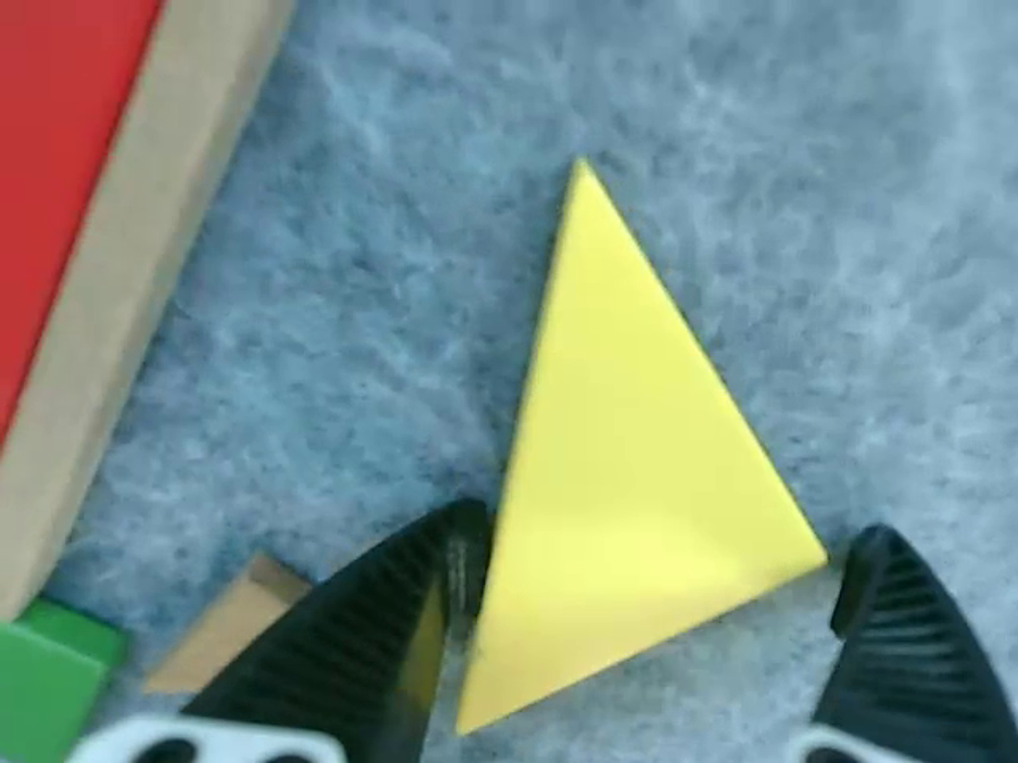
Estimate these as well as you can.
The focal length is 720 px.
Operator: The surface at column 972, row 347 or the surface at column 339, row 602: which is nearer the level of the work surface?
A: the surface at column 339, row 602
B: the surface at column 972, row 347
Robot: B: the surface at column 972, row 347
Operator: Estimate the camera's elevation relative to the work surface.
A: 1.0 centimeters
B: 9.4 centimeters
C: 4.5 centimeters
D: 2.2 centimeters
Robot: B: 9.4 centimeters
